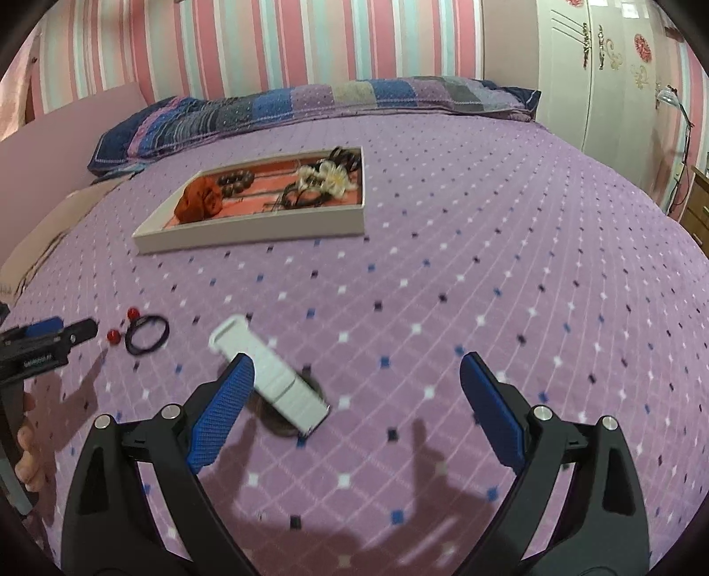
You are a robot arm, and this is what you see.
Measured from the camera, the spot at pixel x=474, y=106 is 93.9 cm away.
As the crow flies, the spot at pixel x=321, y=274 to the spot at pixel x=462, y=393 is 16.2 cm.
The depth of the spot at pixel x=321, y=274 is 25.5 cm.
